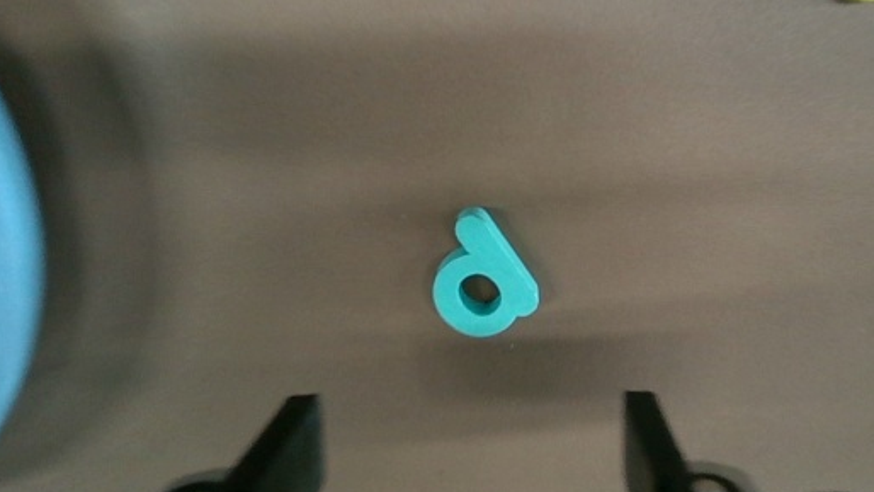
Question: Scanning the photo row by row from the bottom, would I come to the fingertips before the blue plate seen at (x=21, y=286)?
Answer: Yes.

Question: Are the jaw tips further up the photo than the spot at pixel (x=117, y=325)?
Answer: No.

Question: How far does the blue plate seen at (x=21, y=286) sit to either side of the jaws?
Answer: 10.2 cm left.

